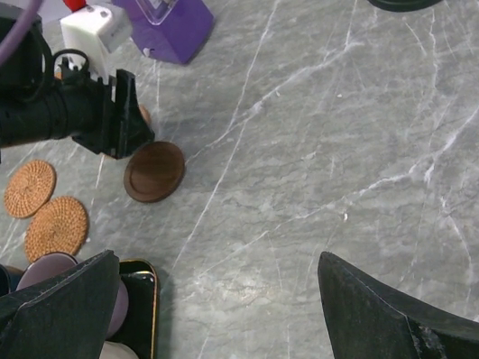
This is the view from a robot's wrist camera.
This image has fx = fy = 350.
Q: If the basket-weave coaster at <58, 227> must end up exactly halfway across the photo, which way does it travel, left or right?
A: right
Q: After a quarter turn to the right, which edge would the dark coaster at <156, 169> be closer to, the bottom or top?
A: top
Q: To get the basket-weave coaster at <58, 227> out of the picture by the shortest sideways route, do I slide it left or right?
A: left
